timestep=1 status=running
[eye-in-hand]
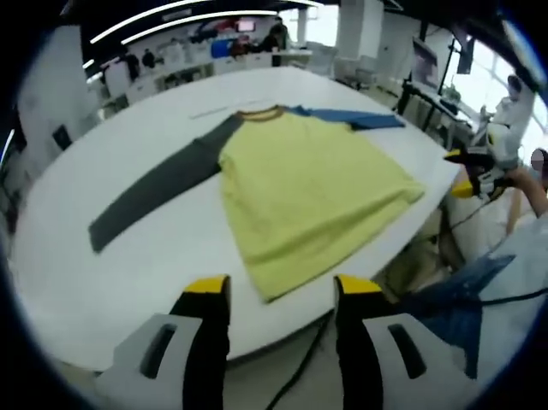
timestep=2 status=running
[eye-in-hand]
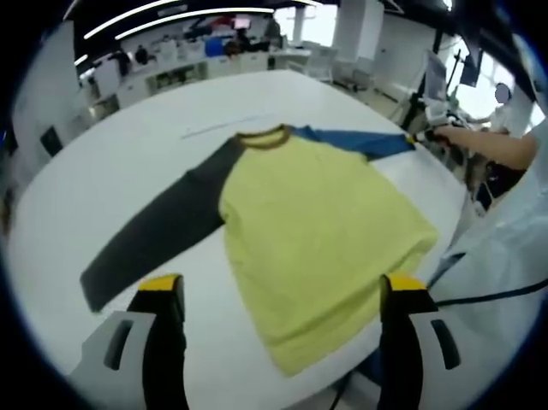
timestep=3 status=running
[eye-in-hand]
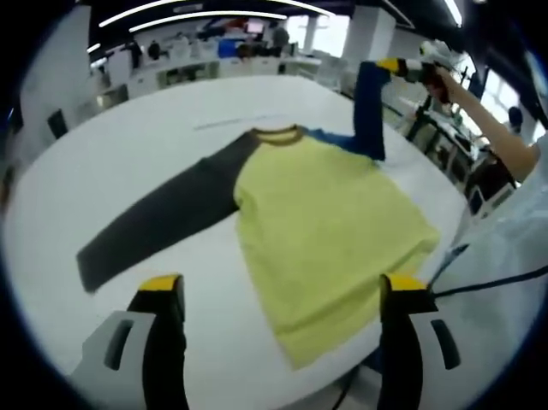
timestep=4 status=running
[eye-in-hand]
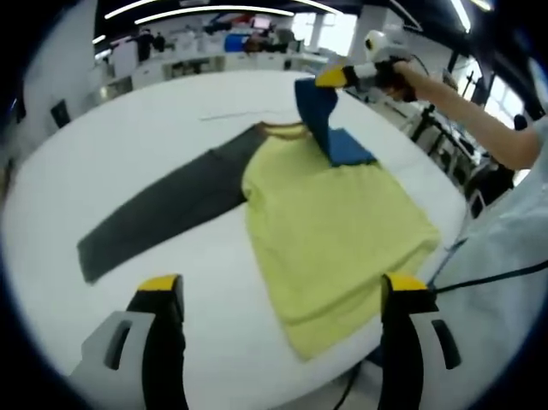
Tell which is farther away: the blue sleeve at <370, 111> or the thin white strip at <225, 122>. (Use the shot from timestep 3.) The thin white strip.
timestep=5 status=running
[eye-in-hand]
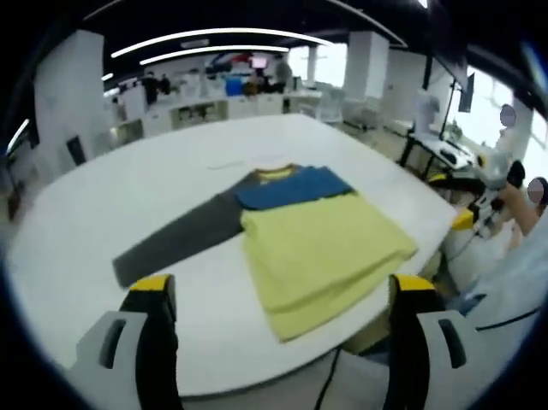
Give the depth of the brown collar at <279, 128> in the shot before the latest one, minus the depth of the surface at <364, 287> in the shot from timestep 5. 14 cm.
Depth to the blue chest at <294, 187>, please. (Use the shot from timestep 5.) 49 cm.
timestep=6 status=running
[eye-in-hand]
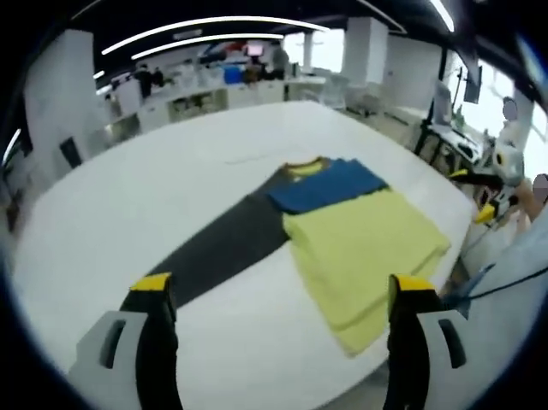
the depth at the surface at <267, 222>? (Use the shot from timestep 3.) 26 cm.
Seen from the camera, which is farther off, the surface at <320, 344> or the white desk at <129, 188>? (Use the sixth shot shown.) The white desk at <129, 188>.
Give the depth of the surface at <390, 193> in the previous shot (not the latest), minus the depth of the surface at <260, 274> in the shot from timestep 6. 24 cm.
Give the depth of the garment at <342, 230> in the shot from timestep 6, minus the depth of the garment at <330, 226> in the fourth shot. 8 cm.
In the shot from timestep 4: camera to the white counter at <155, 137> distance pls 35 cm.
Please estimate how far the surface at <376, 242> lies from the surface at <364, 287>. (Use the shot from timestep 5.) 12 cm.
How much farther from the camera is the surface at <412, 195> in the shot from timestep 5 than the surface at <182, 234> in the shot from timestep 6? 19 cm.
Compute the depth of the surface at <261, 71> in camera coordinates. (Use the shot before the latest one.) 433 cm.
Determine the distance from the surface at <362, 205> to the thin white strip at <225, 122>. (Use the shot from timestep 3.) 40 cm.
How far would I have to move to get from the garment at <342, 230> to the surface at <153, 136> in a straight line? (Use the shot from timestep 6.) 94 cm.
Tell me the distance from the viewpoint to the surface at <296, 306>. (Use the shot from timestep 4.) 18 cm.
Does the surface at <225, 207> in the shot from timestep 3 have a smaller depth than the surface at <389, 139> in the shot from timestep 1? Yes.
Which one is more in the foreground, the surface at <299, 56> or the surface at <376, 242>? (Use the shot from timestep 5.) The surface at <376, 242>.
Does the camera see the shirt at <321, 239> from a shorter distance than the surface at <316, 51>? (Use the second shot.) Yes.
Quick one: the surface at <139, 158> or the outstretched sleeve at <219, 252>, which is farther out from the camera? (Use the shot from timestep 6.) The surface at <139, 158>.
